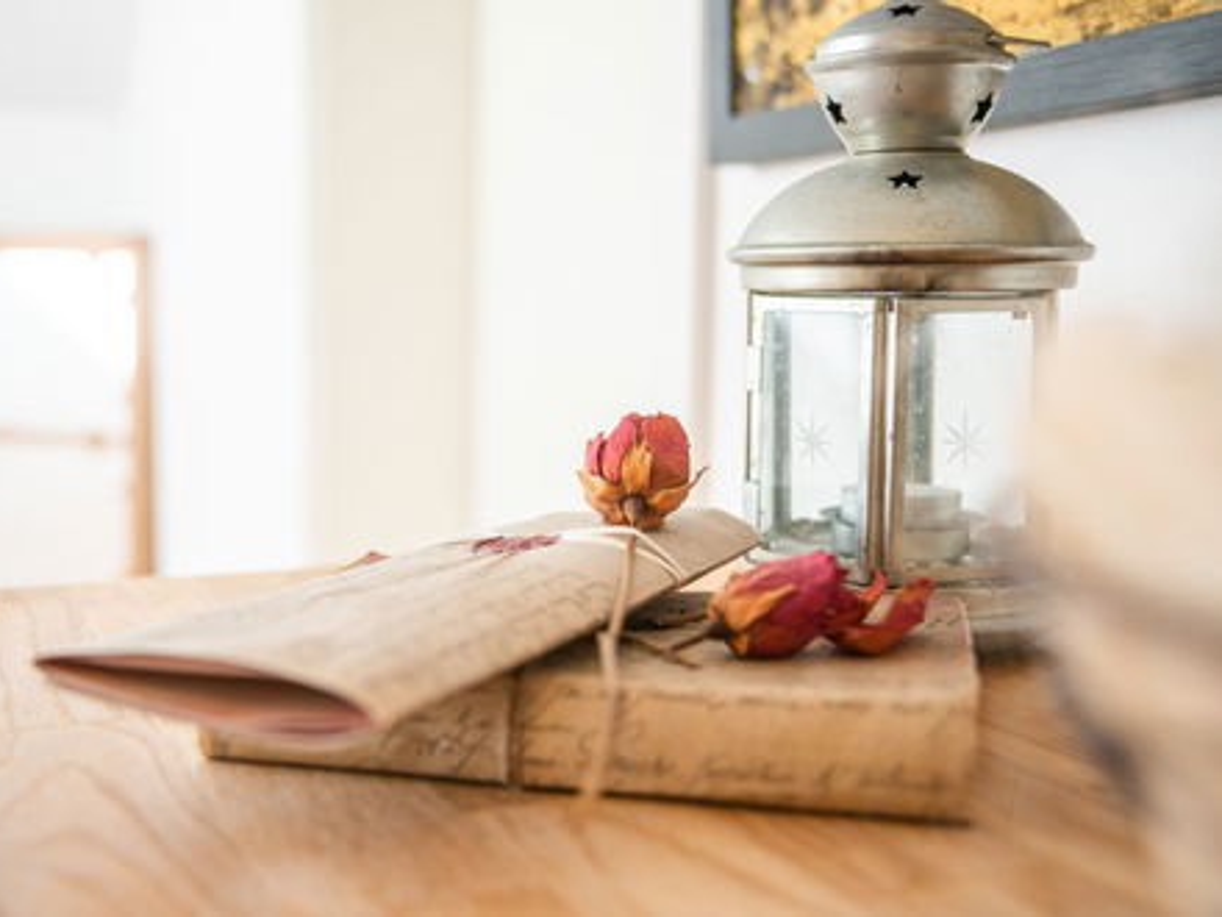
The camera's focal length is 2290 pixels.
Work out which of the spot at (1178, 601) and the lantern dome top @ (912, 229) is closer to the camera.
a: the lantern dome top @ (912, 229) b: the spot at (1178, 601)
b

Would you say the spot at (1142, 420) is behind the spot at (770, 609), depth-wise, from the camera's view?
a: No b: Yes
a

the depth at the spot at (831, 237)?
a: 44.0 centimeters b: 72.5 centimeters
b

